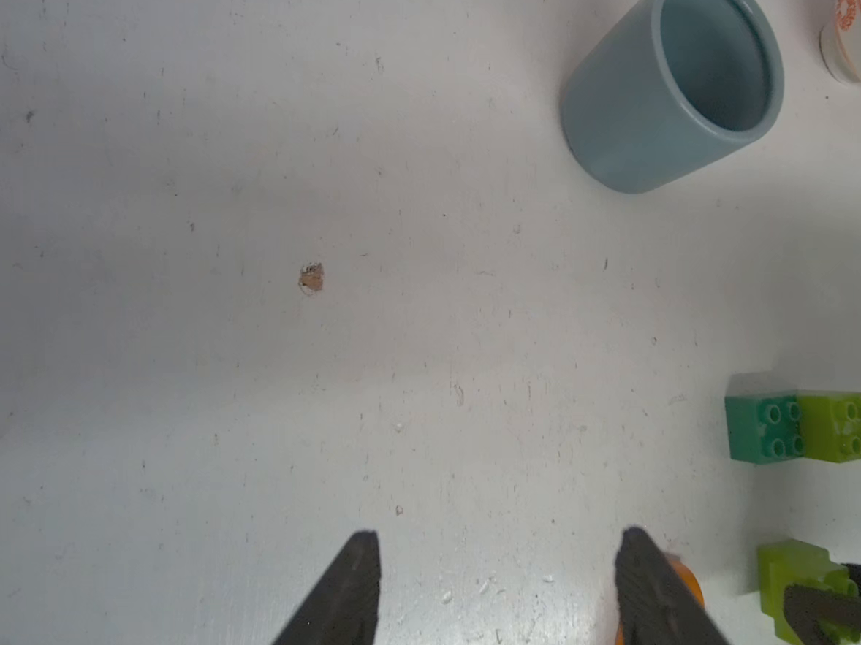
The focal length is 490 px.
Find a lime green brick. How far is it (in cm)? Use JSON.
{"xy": [838, 439], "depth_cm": 25.6}
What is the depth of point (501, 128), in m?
0.249
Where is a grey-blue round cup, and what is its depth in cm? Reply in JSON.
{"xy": [673, 95], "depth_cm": 19.7}
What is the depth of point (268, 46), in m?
0.210
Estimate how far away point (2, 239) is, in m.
0.164
